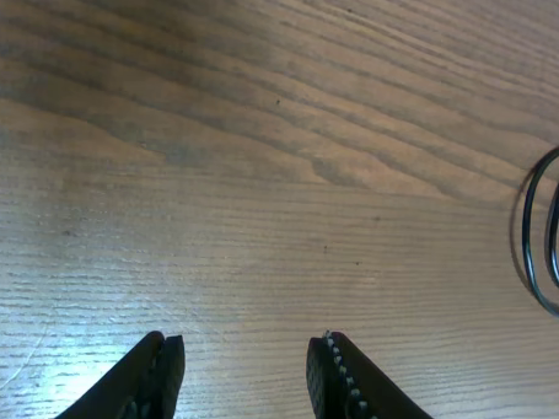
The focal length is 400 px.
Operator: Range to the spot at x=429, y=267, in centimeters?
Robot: Approximately 26.6 centimeters
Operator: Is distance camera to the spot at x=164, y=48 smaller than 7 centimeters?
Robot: Nope
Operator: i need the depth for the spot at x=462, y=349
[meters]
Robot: Approximately 0.288 meters
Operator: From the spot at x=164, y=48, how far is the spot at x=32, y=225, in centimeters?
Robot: Approximately 9.6 centimeters
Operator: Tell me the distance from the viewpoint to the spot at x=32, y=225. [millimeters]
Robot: Approximately 157 millimeters
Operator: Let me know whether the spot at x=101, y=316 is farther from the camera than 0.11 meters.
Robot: Yep
